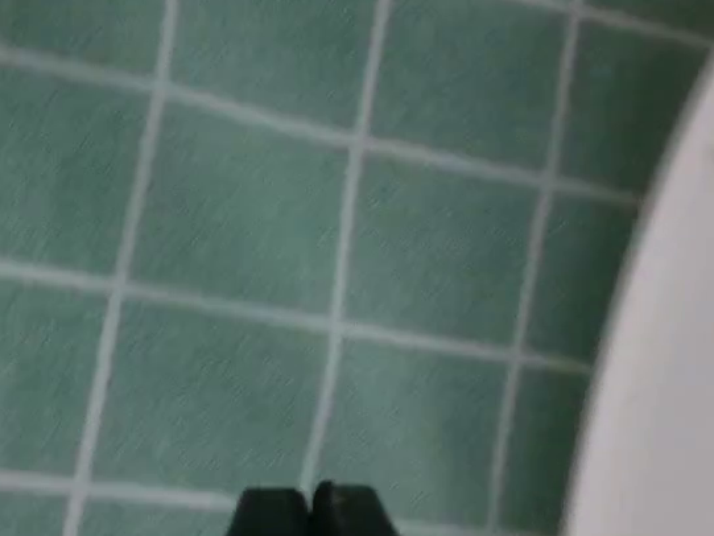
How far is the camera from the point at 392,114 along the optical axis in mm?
268

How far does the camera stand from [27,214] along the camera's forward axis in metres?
0.235

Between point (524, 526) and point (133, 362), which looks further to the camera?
point (524, 526)

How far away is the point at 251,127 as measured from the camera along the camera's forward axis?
0.830 ft

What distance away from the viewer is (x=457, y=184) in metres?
0.274

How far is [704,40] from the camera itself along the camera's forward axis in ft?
0.986

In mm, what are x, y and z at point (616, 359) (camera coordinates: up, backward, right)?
(-20, -266, 56)

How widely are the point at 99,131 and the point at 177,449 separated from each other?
6.8 cm

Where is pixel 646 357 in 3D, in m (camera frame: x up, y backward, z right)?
(-0.020, -0.275, 0.065)

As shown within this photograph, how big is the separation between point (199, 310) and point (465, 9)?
0.305 ft

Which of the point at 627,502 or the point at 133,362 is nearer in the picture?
the point at 133,362

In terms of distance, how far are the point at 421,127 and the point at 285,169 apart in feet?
0.113

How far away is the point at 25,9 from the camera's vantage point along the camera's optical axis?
233 mm

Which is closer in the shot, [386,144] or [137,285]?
[137,285]

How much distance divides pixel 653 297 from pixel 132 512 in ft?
0.408

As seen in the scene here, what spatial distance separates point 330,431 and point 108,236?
0.065 metres

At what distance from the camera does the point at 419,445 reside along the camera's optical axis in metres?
0.269

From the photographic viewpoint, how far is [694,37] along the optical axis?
0.300 m

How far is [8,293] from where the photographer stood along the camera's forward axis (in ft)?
0.765

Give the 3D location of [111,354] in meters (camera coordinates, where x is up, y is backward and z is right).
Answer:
(-0.018, -0.241, -0.050)
